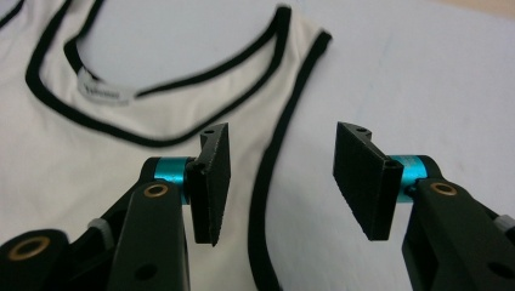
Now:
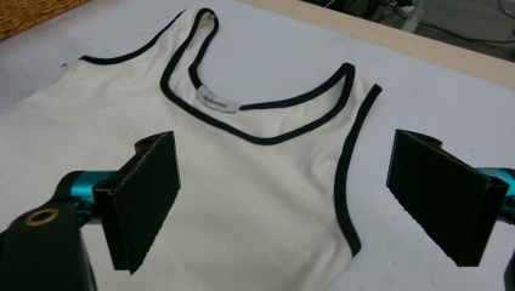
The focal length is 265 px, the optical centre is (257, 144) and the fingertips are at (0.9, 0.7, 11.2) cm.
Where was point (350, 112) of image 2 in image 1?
[286, 76]
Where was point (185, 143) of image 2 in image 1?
[54, 162]
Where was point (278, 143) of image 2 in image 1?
[187, 139]
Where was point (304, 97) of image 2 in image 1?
[227, 66]
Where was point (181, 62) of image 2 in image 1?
[59, 35]
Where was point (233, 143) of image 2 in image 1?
[121, 153]
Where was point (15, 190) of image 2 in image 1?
out of view
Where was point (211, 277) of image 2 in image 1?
out of view
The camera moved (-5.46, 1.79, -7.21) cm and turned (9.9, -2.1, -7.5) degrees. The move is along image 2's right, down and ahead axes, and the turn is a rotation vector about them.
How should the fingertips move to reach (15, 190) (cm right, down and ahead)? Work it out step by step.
In image 1: out of view, so can't triangulate
Depth ≈ 21.9 cm
Right of the camera ≈ -20.2 cm
Down from the camera ≈ 3.9 cm
Offset = (right, down, depth) - fingertips = (-20.2, 3.9, 21.9) - (0.9, 0.7, 11.2) = (-21.1, 3.2, 10.7) cm
Is that point where the fingertips would close? no
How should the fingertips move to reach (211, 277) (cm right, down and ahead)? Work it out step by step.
In image 1: out of view, so can't triangulate
Depth ≈ 17.5 cm
Right of the camera = (x - centre x) * depth / focal length = (211 - 257) * 17.5 / 265 = -3.0 cm
Down from the camera = (y - centre y) * depth / focal length = (277 - 144) * 17.5 / 265 = 8.8 cm
Offset = (right, down, depth) - fingertips = (-3.0, 8.8, 17.5) - (0.9, 0.7, 11.2) = (-3.9, 8.1, 6.3) cm
Is that point where the fingertips would close? no
